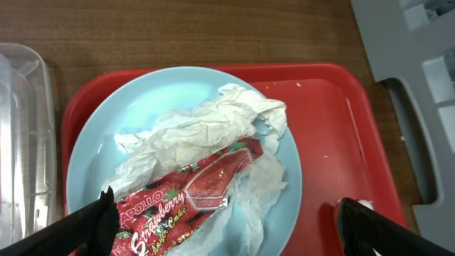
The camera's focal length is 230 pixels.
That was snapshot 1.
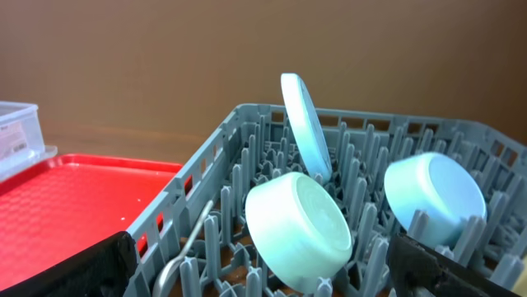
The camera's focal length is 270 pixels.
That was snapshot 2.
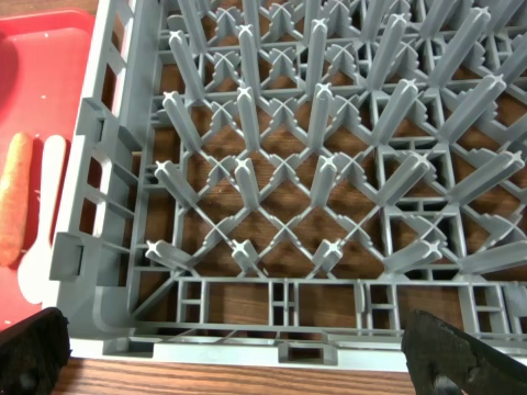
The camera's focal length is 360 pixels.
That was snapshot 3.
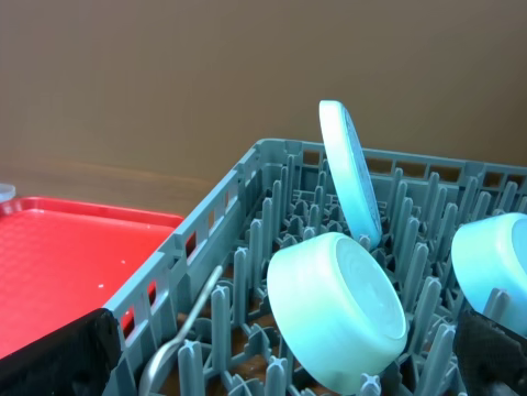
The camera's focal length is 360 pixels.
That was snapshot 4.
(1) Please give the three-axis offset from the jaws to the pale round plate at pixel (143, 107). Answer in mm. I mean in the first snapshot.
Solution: left: 71 mm, up: 3 mm and forward: 112 mm
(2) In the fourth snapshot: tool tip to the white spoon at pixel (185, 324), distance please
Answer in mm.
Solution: approximately 246 mm
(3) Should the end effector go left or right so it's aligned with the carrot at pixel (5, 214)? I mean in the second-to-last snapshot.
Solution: left
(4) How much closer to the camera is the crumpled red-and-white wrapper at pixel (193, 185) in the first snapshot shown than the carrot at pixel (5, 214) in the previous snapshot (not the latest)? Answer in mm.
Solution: 133 mm
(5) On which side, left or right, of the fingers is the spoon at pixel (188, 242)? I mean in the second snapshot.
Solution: left
